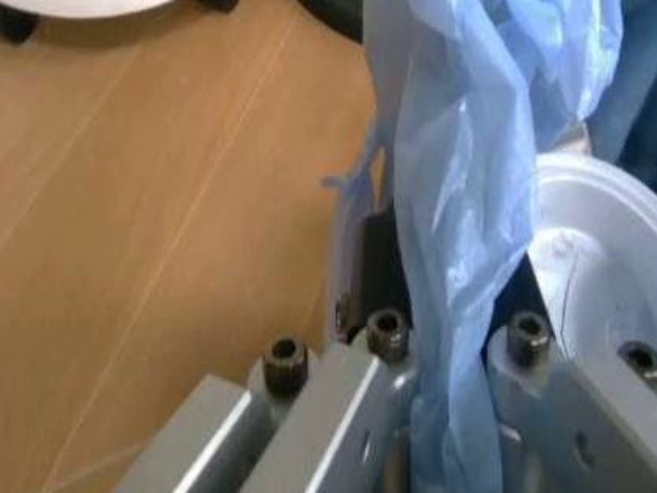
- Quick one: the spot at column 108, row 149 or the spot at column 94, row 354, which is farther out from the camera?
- The spot at column 108, row 149 is farther.
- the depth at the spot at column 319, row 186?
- I'd estimate 546 millimetres.
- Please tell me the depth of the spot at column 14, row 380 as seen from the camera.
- I'd estimate 470 millimetres.
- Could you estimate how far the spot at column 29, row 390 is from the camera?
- The camera is 468 millimetres from the spot at column 29, row 390.
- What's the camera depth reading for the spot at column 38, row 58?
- Estimated at 590 millimetres.
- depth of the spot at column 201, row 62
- The depth is 596 millimetres.
